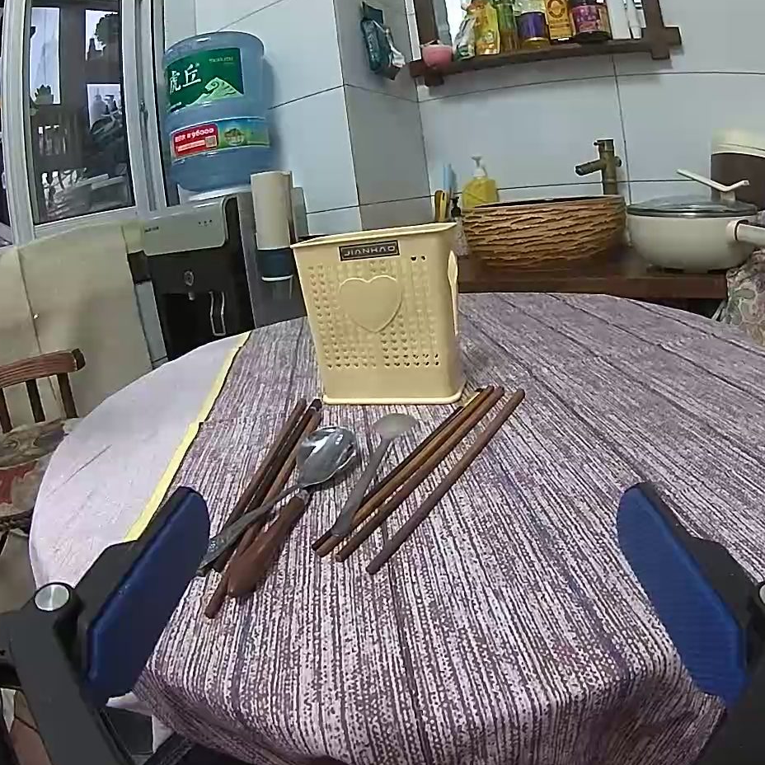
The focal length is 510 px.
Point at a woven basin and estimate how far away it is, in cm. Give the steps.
Pixel: (553, 229)
Endpoints: (542, 200), (547, 263)
Span in pixels = sqrt((547 - 542)**2 + (263 - 200)**2) = 63 px
Real span ~ 12.7 cm
Distance from the camera = focal length * real span / span in pixels = 510 * 12.7 / 63 = 102.8 cm
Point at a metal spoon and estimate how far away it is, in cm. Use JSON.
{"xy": [388, 427], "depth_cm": 40.0}
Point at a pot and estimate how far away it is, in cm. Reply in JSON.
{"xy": [686, 233], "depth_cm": 80.6}
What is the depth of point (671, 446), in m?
0.321
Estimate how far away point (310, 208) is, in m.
1.218
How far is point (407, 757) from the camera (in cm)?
14.6
